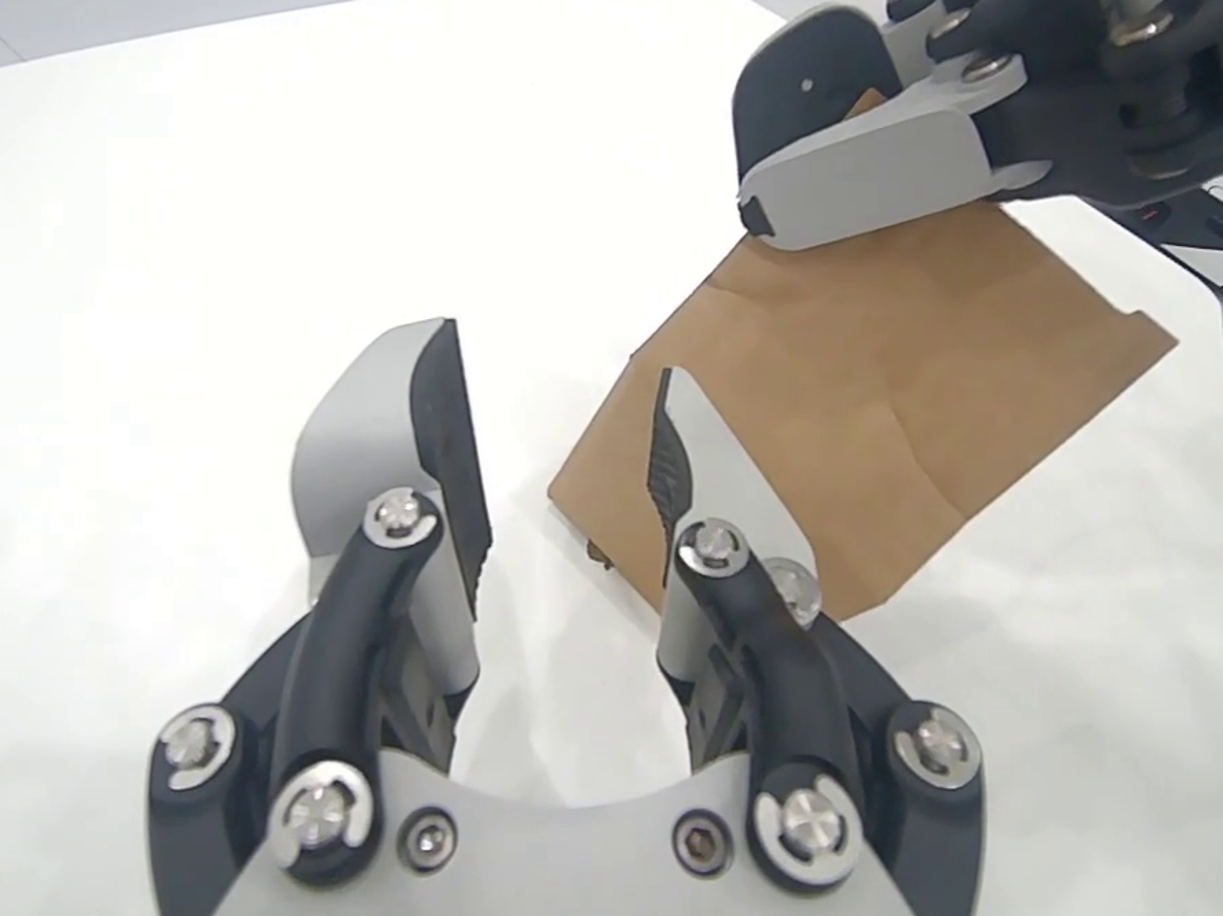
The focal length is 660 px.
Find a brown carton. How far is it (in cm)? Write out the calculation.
Location: (878, 398)
Edges: (721, 260), (958, 529)
Apparent size = sqrt((958 - 721)^2 + (529 - 260)^2) = 359 px
Physical size ≈ 8.7 cm
Depth = focal length * physical size / apparent size = 660 * 8.7 / 359 = 16.0 cm
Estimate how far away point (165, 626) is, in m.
0.175
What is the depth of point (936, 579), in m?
0.255
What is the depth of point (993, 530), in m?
0.279
